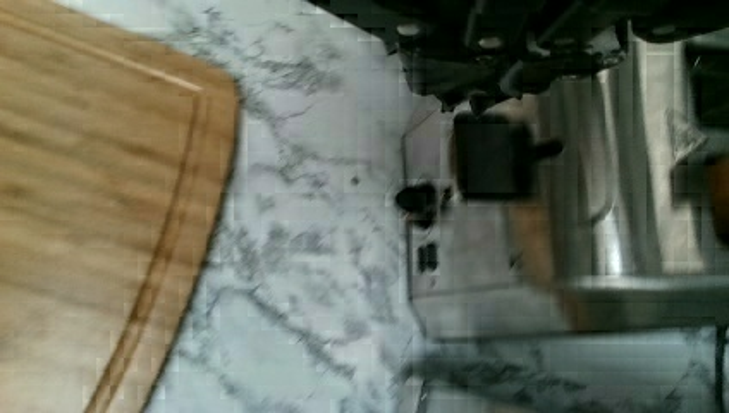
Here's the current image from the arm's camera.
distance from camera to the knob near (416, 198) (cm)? 31.2 centimeters
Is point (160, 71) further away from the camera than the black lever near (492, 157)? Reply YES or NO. YES
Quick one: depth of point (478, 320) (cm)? 27.0 centimeters
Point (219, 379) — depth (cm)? 31.7 centimeters
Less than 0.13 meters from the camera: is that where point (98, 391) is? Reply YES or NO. NO
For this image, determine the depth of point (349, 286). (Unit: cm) 35.4 centimeters
